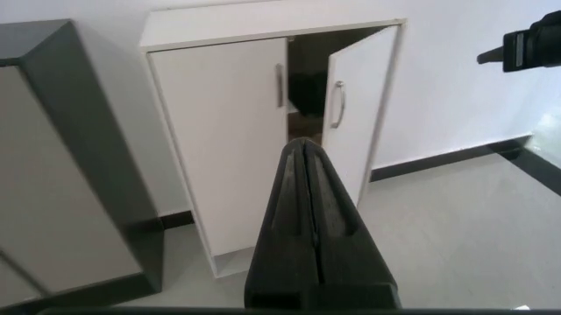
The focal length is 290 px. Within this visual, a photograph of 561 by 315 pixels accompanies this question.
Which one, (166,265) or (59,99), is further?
(166,265)

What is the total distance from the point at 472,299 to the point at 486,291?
0.066 m

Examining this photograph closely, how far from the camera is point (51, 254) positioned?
2.215 ft

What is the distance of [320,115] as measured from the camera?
0.660m

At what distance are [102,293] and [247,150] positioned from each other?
0.635 m

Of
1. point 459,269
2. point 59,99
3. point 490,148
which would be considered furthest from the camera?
point 490,148

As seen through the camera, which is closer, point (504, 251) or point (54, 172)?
point (54, 172)

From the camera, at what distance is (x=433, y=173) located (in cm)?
125.7

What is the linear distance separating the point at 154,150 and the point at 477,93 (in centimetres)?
121.4

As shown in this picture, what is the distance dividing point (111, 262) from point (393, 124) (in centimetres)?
103.3

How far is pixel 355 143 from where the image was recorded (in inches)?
27.88

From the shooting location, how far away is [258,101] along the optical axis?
584 mm

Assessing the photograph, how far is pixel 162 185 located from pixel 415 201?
0.967m

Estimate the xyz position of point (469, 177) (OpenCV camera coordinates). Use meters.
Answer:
(0.833, 0.071, 1.252)

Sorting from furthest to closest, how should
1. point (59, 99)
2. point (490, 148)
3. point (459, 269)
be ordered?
point (490, 148)
point (459, 269)
point (59, 99)

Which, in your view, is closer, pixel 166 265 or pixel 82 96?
pixel 82 96

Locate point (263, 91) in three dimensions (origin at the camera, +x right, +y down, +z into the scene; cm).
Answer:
(-3.4, -14.0, 57.2)

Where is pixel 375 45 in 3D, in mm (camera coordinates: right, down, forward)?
(191, -232, 572)

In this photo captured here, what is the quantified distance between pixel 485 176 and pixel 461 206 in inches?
9.59

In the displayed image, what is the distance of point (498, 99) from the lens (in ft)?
3.857

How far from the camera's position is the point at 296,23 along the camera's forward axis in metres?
0.552

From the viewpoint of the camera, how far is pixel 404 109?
1.070 m

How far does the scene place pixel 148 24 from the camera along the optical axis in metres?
0.569
